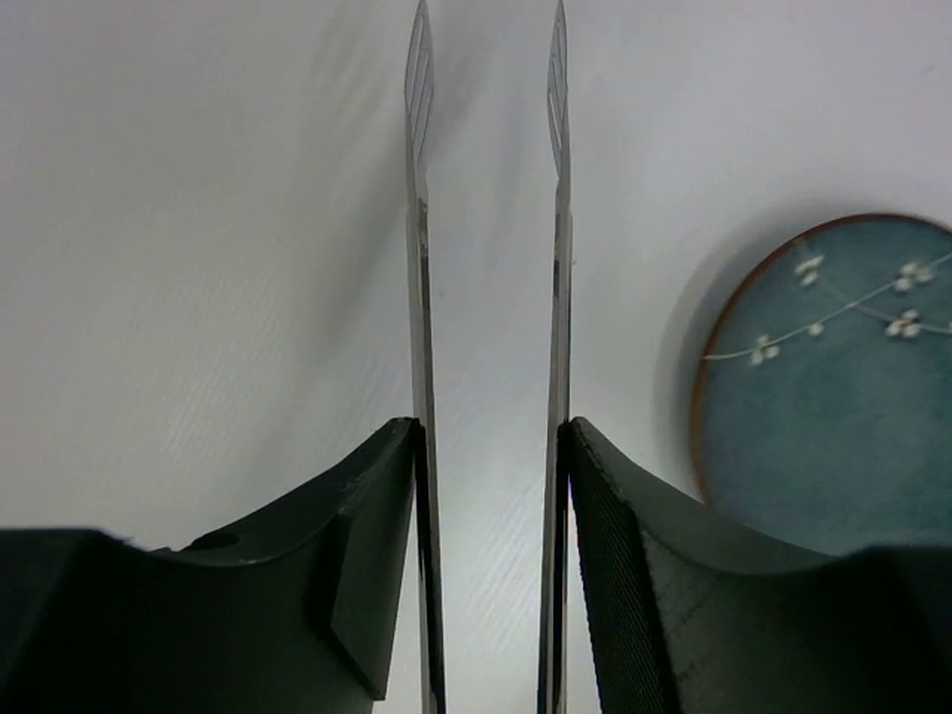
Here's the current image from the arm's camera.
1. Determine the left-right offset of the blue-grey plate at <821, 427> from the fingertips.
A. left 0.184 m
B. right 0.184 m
B
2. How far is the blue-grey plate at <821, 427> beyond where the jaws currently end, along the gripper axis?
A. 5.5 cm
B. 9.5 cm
B
